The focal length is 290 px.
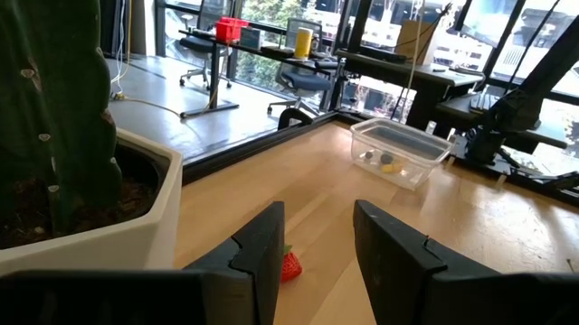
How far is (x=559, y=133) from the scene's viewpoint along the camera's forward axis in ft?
2.728

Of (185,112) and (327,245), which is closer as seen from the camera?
(327,245)

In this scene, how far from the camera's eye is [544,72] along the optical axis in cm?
55.9

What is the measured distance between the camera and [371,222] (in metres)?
0.086

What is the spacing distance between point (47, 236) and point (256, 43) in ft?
7.879

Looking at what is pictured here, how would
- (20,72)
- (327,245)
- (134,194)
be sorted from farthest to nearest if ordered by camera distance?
(327,245)
(134,194)
(20,72)

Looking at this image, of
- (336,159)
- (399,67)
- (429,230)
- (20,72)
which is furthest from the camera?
(399,67)

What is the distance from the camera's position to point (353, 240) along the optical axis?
37.7 centimetres

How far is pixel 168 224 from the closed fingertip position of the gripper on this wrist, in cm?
9.9

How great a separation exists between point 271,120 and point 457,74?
246.3 cm

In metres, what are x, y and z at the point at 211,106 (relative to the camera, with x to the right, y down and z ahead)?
(-0.917, -0.661, 3.316)

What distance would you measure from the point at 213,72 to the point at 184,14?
5.422 feet

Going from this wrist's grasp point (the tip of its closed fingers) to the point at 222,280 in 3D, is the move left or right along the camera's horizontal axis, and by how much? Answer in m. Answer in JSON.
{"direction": "left", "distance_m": 0.020}

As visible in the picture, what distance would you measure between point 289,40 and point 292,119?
2143mm

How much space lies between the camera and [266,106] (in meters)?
3.546

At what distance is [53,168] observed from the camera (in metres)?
0.125

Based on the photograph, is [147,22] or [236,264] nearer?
[236,264]

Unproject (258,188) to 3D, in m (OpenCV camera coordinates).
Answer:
(-0.051, 0.035, 0.446)

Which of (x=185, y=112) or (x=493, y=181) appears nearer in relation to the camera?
(x=493, y=181)

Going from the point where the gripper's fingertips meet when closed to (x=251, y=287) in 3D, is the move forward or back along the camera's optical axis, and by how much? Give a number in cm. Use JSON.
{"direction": "back", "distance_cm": 5.2}

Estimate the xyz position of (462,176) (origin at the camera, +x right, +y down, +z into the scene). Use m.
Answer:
(0.372, 0.025, 0.634)

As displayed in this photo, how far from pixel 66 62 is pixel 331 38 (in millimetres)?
3337

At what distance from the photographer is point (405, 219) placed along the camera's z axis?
441 millimetres

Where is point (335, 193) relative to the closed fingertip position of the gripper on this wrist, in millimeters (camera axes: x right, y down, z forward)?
(59, 27, 362)

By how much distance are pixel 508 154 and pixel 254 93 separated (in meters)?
3.224

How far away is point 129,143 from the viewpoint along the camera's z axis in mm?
175

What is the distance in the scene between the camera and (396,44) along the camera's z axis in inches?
47.59
